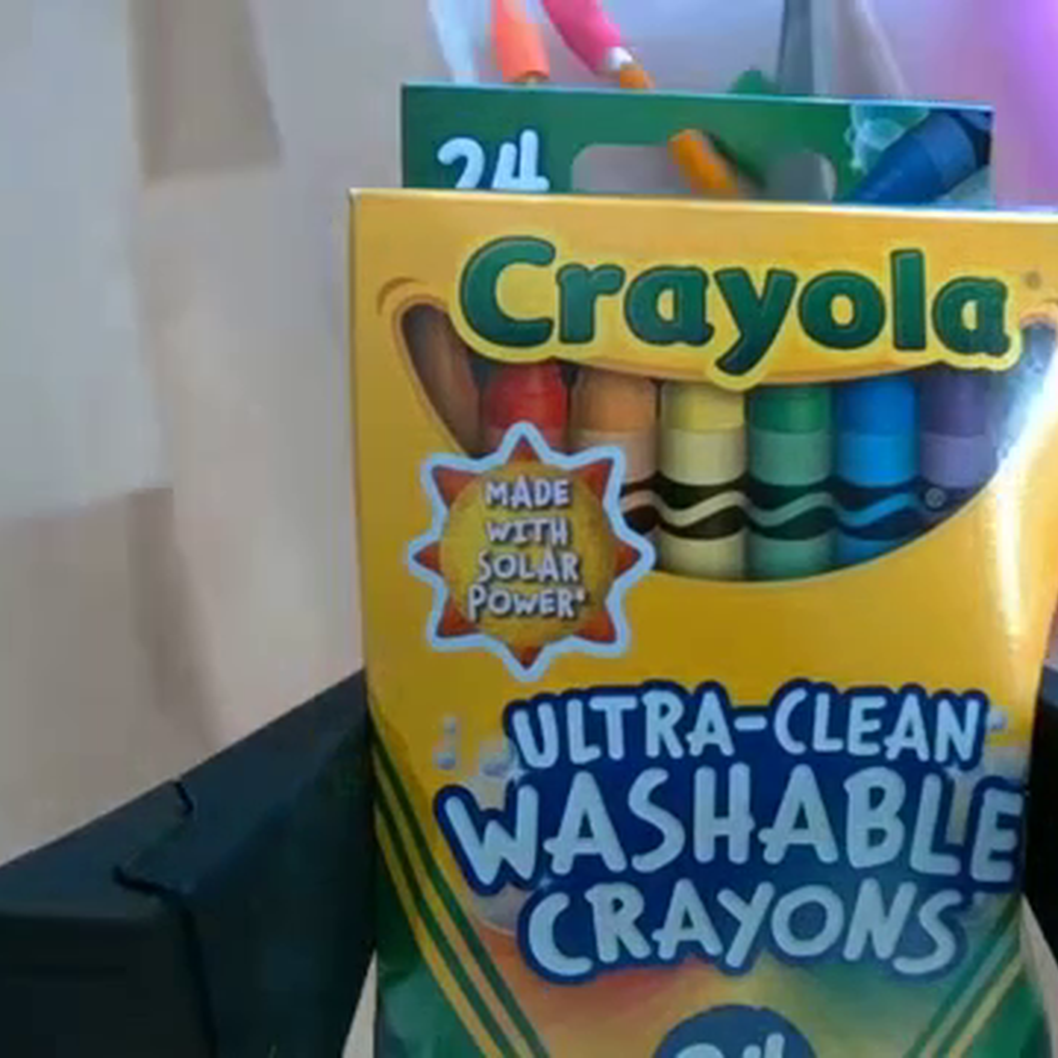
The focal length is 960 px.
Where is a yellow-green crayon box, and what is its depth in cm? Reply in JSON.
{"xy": [703, 724], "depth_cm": 8.7}
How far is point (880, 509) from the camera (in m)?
0.09
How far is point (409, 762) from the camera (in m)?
0.09
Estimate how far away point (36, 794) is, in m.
0.20
